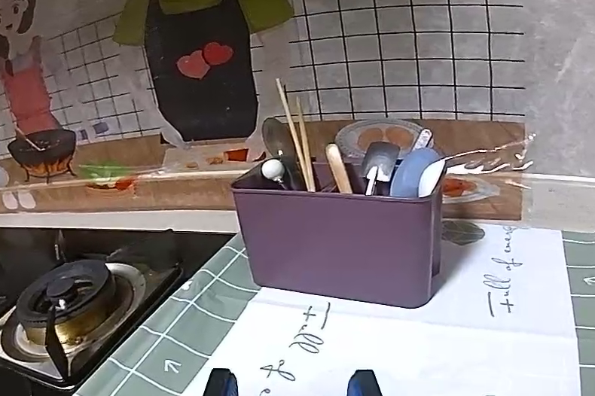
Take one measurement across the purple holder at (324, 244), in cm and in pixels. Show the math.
True size ≈ 18.6 cm
Opposite edges: (238, 217), (439, 245)
Size in the image = √((439 - 238)² + (245 - 217)²) = 203 px
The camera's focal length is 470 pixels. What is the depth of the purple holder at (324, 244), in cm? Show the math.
Depth = focal length × true size / size in the image = 470 × 18.6 / 203 = 43.1 cm
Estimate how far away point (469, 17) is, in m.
0.414
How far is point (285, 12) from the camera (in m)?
0.485
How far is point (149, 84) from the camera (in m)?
0.605
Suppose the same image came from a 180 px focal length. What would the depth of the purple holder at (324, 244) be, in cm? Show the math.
Depth = focal length × true size / size in the image = 180 × 18.6 / 203 = 16.5 cm
